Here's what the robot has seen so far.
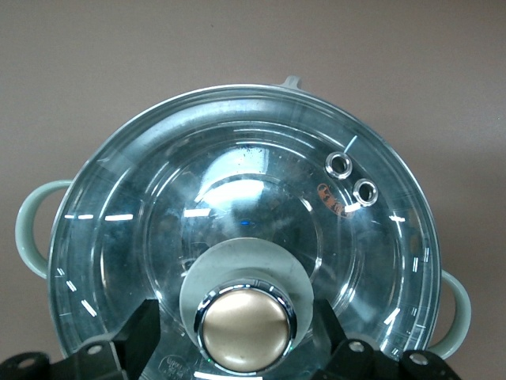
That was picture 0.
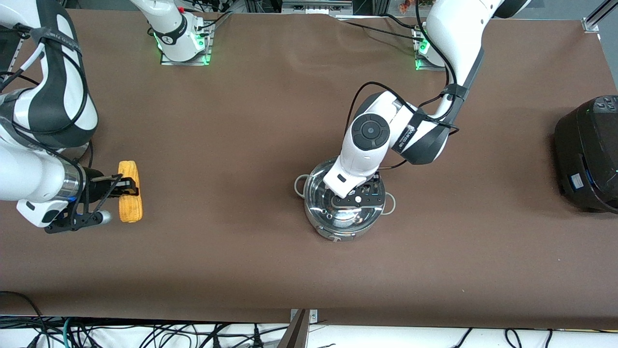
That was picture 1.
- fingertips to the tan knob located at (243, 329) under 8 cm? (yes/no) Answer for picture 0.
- yes
